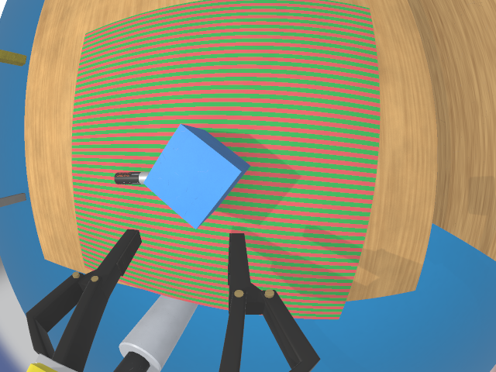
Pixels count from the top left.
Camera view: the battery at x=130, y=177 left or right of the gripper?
left
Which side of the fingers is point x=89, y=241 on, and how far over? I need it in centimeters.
left 18.3
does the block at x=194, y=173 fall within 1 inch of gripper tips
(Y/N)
N
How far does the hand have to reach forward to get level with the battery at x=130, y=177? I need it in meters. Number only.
0.087
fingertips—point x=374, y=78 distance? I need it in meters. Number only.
0.237
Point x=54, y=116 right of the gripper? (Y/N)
N
